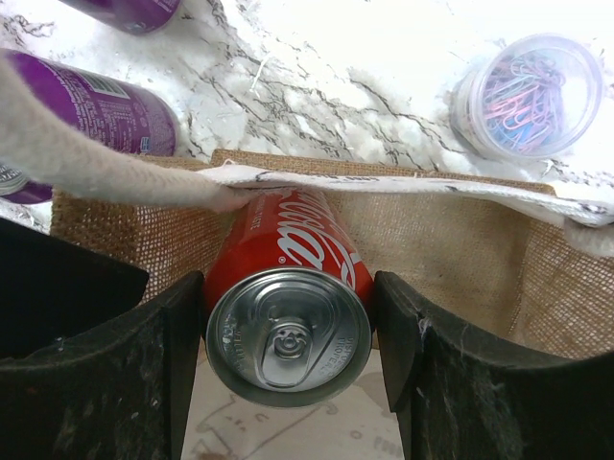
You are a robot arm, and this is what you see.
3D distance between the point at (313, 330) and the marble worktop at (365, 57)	18 centimetres
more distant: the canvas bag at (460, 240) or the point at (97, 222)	The canvas bag at (460, 240)
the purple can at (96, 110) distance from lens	17 centimetres
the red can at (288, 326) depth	12 centimetres
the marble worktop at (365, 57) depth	23 centimetres
